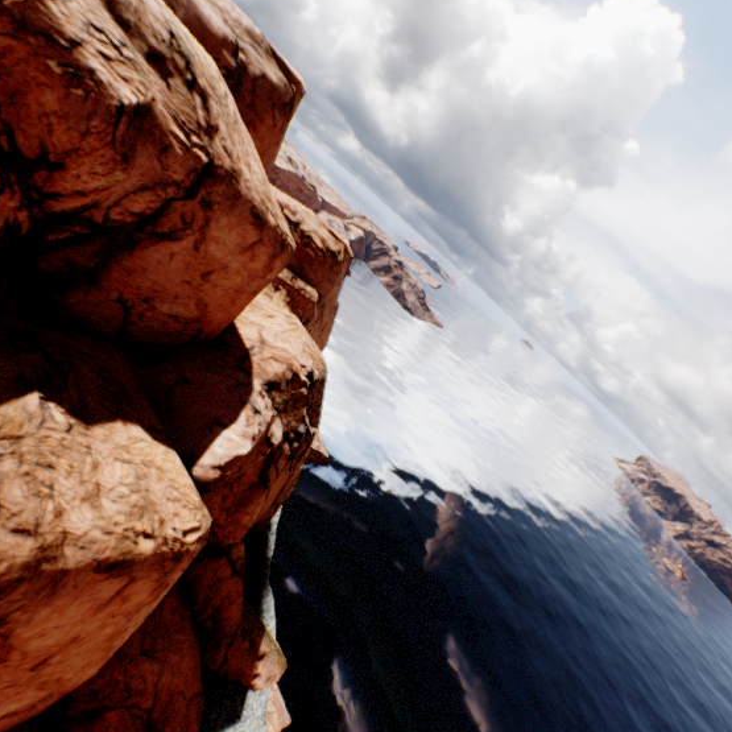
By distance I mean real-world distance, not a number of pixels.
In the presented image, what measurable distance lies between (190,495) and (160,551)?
281cm

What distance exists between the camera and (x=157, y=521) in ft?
47.5

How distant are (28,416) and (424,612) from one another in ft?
134

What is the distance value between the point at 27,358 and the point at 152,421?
18.2 ft

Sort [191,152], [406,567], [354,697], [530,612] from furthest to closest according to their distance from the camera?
[530,612]
[406,567]
[354,697]
[191,152]

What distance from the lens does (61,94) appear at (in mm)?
11833

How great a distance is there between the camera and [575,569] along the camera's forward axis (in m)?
75.4

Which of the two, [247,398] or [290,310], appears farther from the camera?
[290,310]

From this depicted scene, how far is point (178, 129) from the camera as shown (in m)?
15.8

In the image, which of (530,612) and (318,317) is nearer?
(318,317)

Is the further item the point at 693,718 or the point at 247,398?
the point at 693,718

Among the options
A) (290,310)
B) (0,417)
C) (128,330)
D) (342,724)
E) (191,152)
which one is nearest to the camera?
(0,417)

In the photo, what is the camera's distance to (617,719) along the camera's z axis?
49.9 meters

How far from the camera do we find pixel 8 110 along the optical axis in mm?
11717

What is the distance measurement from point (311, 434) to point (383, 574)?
21.9 metres

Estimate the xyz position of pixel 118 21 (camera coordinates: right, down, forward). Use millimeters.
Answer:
(-8294, -11435, 14351)

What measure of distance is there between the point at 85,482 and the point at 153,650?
1126 cm

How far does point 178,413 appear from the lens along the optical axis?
67.6 ft

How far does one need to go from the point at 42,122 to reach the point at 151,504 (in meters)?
12.1

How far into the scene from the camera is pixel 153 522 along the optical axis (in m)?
14.3

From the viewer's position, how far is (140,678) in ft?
58.1

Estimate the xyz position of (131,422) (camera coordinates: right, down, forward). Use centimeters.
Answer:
(-876, 213, 1537)

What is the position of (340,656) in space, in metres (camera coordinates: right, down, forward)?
(-1.99, 22.49, 31.65)
